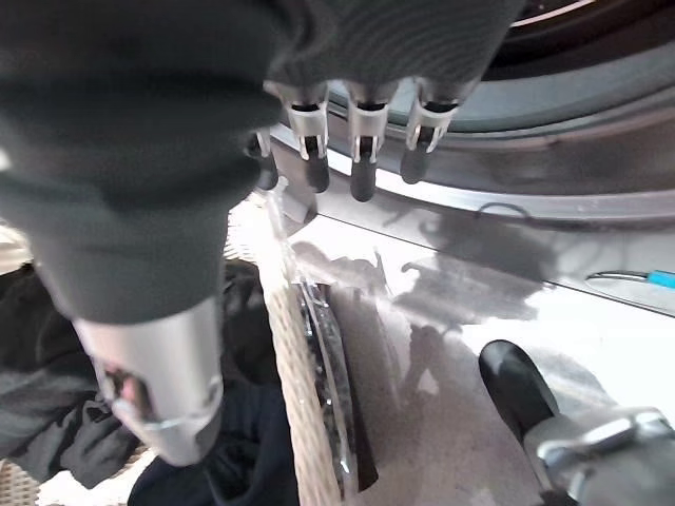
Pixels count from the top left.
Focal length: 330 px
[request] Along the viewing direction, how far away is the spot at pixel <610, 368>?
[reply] 43cm
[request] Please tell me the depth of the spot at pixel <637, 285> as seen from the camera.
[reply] 38cm
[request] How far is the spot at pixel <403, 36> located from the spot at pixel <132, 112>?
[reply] 5cm
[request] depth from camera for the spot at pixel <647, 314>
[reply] 42cm
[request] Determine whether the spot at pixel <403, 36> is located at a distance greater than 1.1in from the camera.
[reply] Yes
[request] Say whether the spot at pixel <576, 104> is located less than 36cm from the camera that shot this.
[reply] Yes
